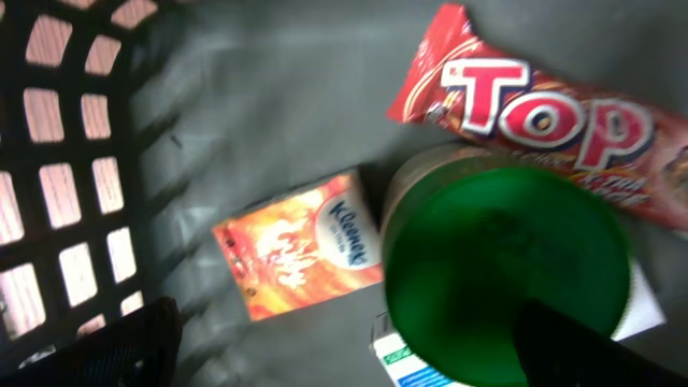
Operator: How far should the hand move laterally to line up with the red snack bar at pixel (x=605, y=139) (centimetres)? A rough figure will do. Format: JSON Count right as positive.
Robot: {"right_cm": 11}
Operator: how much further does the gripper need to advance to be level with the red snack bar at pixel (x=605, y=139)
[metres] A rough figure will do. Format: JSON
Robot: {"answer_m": 0.07}
